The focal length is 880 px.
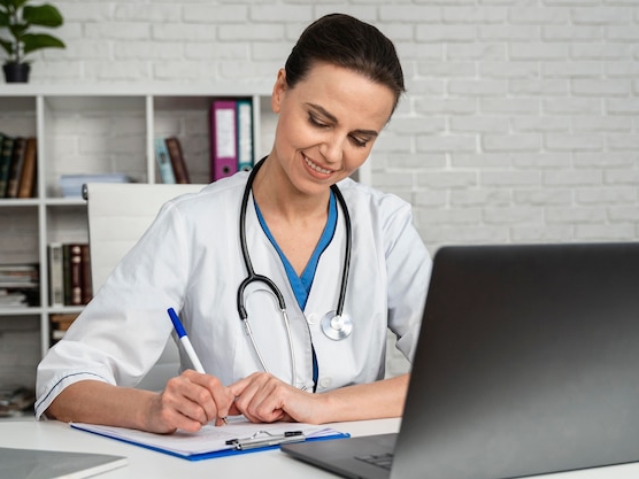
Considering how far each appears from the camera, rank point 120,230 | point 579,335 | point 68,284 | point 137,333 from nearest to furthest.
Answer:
point 579,335 → point 137,333 → point 120,230 → point 68,284

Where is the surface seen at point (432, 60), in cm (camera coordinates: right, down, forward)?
(48, -75, 368)

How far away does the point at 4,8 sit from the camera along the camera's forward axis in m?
3.41

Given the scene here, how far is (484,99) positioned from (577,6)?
1.93ft

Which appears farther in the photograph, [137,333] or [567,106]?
[567,106]

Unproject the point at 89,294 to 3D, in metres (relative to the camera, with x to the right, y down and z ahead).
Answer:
(-0.85, 0.20, 3.22)

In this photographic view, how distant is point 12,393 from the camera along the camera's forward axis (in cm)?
321

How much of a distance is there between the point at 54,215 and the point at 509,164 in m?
1.89

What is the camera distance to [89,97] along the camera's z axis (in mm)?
3257

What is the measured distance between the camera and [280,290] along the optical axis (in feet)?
4.97

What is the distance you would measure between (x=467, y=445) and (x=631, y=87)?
3387 mm

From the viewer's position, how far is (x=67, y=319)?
3186 mm

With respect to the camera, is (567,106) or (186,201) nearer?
(186,201)

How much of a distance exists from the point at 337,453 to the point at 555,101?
3130 mm

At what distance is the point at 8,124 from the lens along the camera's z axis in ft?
11.3

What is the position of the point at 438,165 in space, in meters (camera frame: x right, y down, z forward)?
(0.50, -0.31, 3.69)

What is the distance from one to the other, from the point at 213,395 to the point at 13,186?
245 centimetres

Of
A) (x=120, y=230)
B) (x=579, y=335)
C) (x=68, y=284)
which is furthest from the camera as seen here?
(x=68, y=284)

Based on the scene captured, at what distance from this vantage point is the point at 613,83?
12.5 feet

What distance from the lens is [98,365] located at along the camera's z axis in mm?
1316

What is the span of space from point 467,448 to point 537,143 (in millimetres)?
3152

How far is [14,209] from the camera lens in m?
3.40

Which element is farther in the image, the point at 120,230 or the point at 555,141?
the point at 555,141
